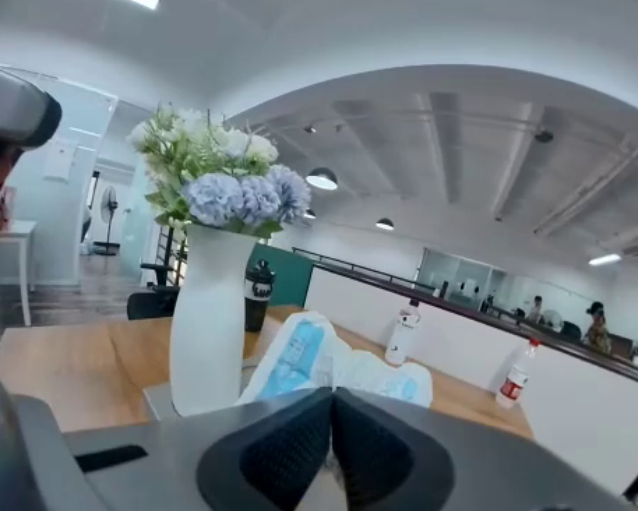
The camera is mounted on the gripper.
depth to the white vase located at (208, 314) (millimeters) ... 206
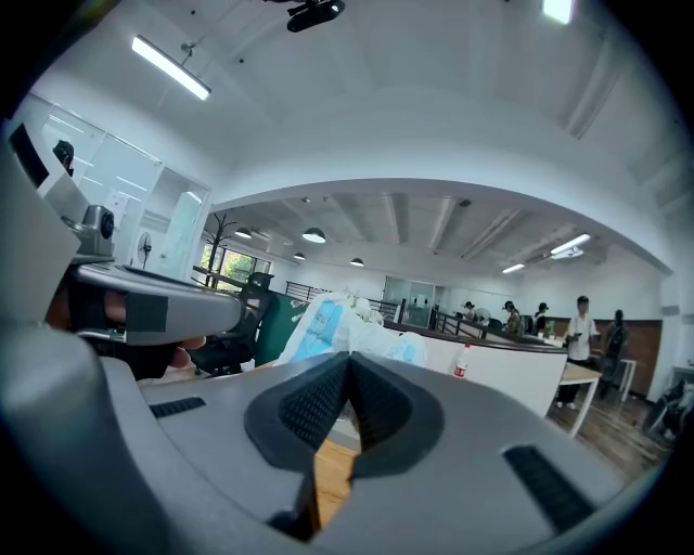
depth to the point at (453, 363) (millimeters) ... 837
